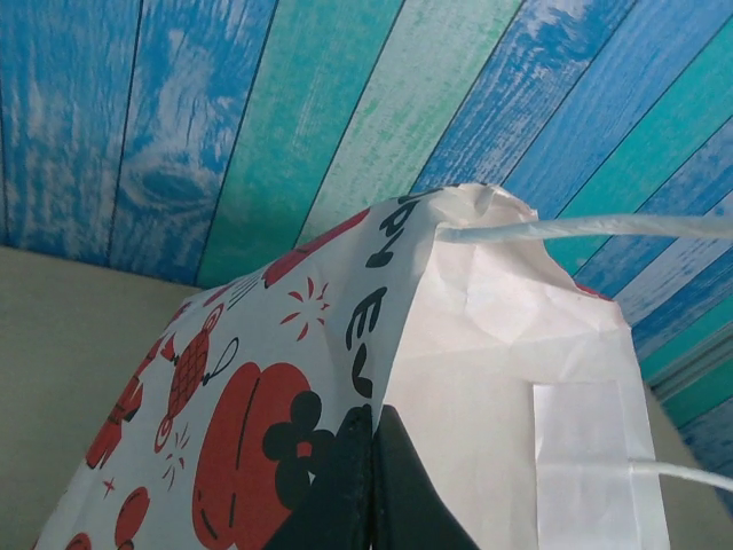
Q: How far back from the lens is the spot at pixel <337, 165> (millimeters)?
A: 463mm.
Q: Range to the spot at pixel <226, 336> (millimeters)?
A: 168mm.
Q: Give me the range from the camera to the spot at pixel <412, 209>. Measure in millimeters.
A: 132mm.
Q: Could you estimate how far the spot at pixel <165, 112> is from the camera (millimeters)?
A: 403mm.
